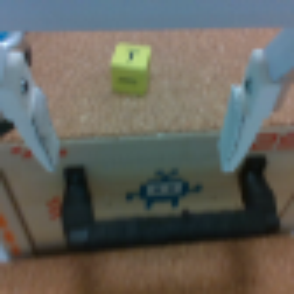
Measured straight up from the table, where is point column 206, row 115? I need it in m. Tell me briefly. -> It's 0.000 meters up.
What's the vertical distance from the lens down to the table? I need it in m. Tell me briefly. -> It's 0.277 meters up.
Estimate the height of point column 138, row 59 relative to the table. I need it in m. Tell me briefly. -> Its height is 0.034 meters.
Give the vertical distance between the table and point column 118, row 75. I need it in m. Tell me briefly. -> It's 0.023 meters up.
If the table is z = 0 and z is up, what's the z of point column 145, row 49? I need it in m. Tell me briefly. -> Its height is 0.032 meters.
